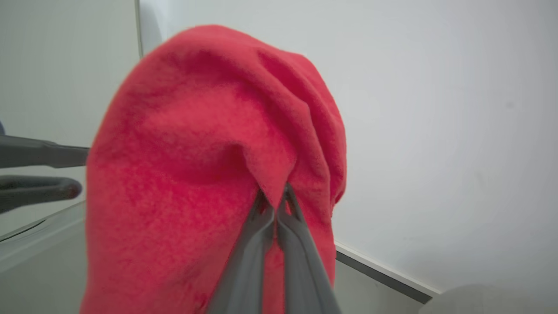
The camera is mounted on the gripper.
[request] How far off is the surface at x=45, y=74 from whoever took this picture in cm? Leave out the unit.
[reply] 45.8
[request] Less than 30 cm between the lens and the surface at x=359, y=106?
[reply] No.
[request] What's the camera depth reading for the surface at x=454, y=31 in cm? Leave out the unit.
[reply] 39.8
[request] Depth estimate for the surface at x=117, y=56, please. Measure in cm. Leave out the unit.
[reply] 60.0
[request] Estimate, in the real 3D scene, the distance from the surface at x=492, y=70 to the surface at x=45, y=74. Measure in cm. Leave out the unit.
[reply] 95.0
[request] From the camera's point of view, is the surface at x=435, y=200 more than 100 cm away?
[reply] No.
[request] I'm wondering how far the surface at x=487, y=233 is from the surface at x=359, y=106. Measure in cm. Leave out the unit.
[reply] 42.9
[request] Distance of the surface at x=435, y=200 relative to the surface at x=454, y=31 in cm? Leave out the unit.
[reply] 37.0
